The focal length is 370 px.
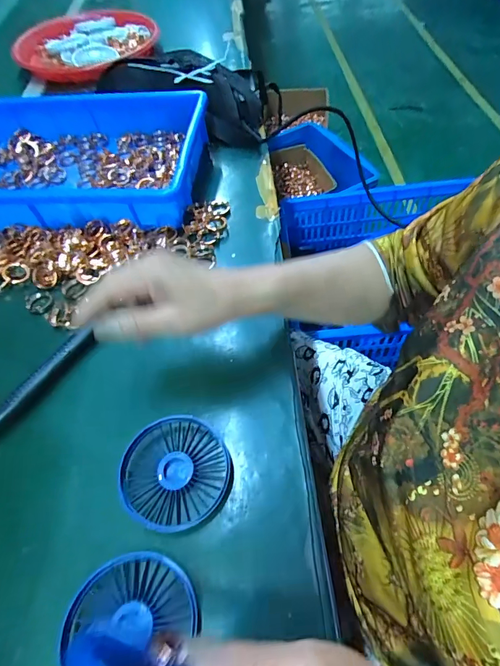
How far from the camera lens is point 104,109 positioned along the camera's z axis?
0.554 metres

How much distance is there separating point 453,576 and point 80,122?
689 millimetres

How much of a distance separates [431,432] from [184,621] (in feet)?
0.696

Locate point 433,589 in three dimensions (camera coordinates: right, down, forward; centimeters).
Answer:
(10.5, 14.7, 19.9)

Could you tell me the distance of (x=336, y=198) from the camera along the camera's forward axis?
39.82 inches

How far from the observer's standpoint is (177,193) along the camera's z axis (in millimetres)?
425

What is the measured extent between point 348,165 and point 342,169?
22 millimetres

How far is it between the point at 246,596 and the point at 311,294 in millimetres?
245

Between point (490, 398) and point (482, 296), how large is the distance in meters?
0.059

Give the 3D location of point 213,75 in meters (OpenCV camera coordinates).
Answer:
(-0.051, -0.377, 0.560)

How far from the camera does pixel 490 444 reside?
0.190 m

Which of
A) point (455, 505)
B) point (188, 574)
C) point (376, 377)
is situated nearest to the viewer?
point (455, 505)

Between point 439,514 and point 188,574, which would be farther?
point 188,574

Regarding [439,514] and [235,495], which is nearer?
[439,514]

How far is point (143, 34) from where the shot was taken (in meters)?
0.739

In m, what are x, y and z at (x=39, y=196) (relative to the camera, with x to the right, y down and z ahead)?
(-0.235, -0.152, 0.434)

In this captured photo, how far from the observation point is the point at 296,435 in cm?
31.4

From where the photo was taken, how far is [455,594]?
0.607 ft

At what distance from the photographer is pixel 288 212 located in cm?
101.6

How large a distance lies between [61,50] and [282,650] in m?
0.922

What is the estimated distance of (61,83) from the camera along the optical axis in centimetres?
70.5

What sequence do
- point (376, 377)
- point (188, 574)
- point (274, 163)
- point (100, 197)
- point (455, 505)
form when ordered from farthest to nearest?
1. point (274, 163)
2. point (376, 377)
3. point (100, 197)
4. point (188, 574)
5. point (455, 505)

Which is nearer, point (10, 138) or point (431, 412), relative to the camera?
point (431, 412)
